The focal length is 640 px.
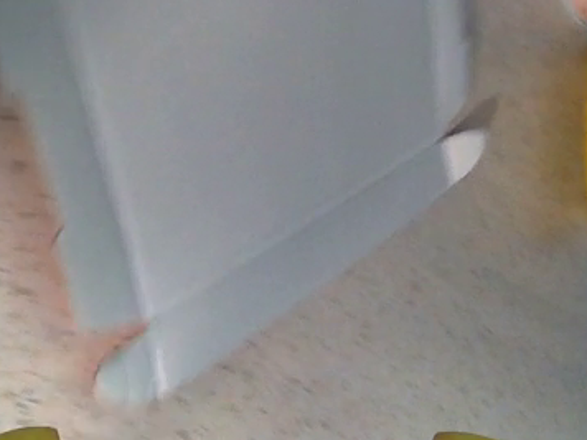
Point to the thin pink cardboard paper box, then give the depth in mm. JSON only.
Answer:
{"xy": [253, 83], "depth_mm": 244}

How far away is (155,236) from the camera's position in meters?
0.220

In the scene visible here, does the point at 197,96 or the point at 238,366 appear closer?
the point at 197,96

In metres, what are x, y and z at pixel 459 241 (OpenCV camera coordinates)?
(0.088, 0.012, 0.354)

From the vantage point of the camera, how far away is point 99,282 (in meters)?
0.206

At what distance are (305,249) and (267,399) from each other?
0.064 meters

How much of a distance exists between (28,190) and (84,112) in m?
0.031

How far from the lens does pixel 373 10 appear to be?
290 millimetres

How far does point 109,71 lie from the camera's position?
20.3 cm

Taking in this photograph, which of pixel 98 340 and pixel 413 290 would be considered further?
pixel 413 290

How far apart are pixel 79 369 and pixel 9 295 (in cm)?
3.6

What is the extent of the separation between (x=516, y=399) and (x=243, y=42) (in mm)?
297

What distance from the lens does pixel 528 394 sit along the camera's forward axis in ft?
1.394

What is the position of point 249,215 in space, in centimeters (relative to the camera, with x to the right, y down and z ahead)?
(-1.7, -0.2, 25.0)

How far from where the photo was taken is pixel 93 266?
8.04 inches

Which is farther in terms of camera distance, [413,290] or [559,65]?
[559,65]

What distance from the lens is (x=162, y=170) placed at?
0.220m

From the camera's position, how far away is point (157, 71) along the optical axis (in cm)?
21.6
